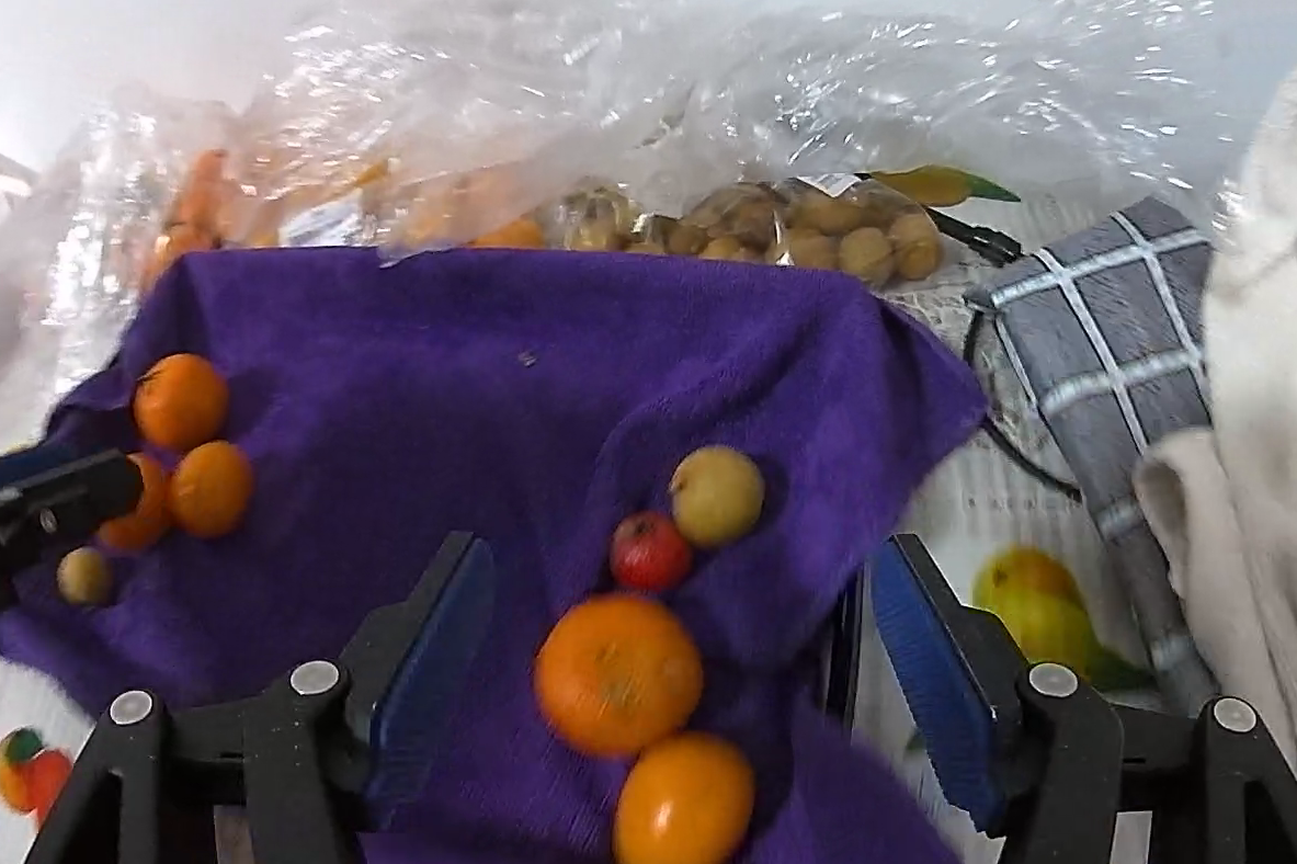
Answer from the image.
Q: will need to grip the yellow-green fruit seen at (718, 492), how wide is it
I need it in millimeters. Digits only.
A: 26
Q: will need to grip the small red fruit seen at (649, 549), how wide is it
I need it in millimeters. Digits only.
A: 22
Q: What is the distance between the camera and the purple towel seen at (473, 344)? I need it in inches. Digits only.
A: 10.1
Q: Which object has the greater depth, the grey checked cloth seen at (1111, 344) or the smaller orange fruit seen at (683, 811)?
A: grey checked cloth
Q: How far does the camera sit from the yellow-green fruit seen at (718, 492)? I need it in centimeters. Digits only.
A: 18.3
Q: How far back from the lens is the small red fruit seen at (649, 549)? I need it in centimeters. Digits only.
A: 17.9
